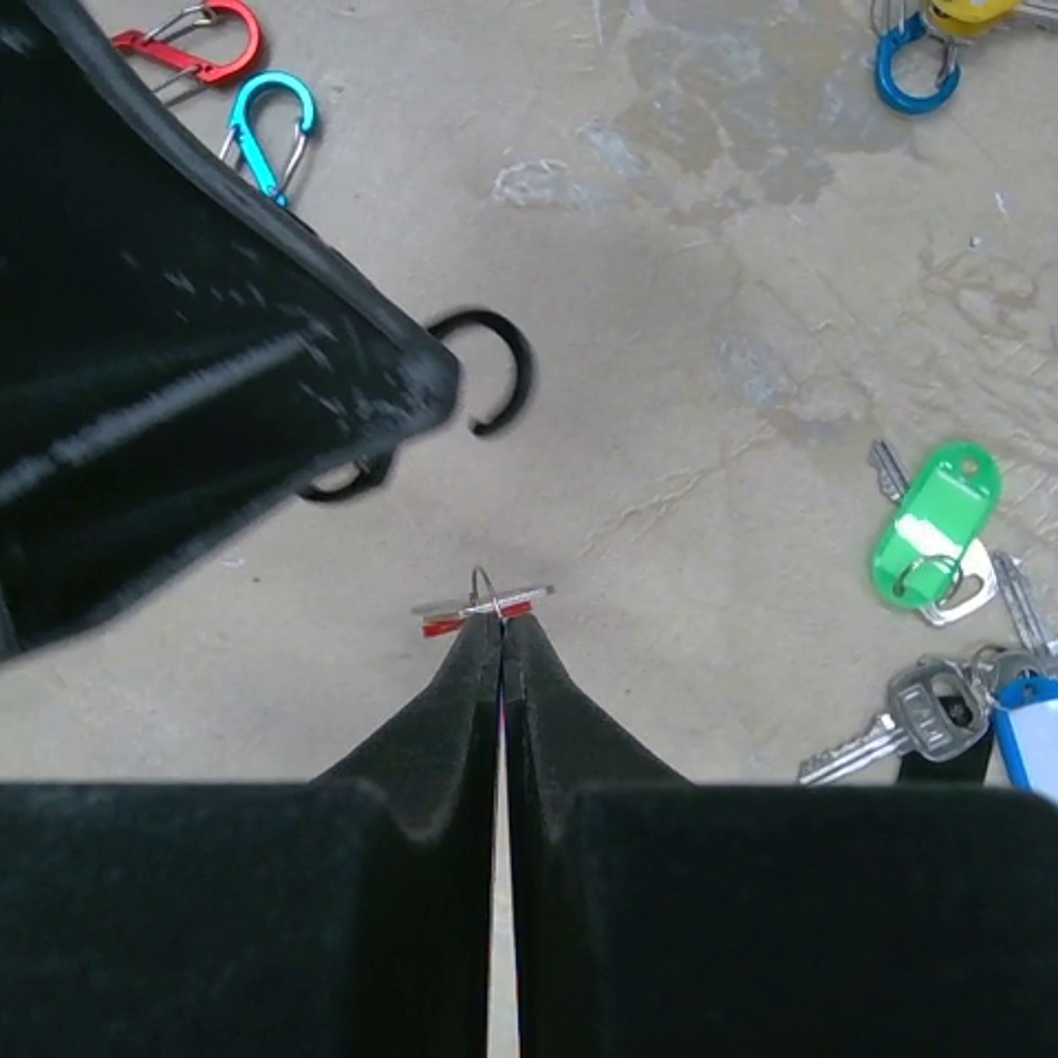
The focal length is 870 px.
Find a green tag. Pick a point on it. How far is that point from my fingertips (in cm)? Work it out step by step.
Where the fingertips would meet: at (501, 632), depth ≈ 15.0 cm
Green tag: at (946, 508), depth ≈ 23.2 cm
Ahead = object depth - fingertip depth = 23.2 - 15.0 = 8.2 cm
Right of the fingertips ≈ 11.9 cm
Down from the fingertips ≈ -2.5 cm
Distance = √(ahead² + right² + down²) = √(8.2² + 11.9² + (-2.5)²) = 14.7 cm
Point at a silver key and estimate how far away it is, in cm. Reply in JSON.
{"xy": [931, 728], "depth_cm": 23.2}
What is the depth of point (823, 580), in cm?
23.7
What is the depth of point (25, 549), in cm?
8.8
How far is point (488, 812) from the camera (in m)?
0.078
